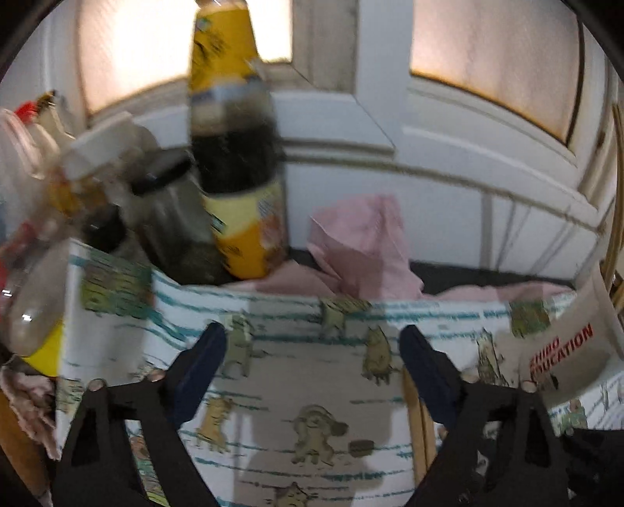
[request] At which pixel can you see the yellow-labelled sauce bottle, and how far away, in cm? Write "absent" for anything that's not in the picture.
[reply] x=234, y=156, 12.2cm
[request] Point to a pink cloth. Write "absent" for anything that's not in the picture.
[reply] x=358, y=241
